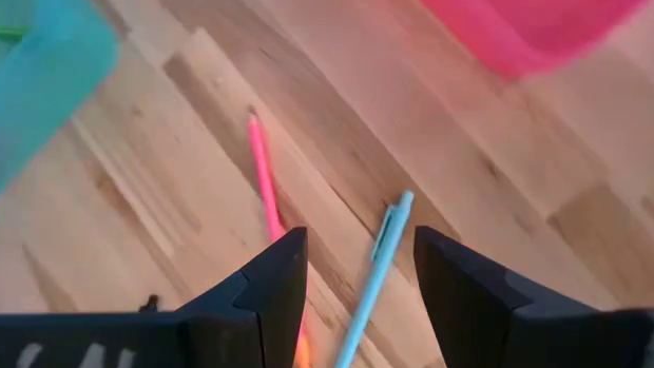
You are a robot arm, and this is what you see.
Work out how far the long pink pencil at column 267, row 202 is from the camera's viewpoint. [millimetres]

233 millimetres.

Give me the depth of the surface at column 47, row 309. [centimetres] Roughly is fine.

28 centimetres.

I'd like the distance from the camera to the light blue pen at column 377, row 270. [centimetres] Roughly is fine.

22 centimetres.

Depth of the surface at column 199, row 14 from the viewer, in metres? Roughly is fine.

0.25 metres.

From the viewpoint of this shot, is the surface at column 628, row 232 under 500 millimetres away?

Yes.

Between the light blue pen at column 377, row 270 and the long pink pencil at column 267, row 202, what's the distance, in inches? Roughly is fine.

3 inches.

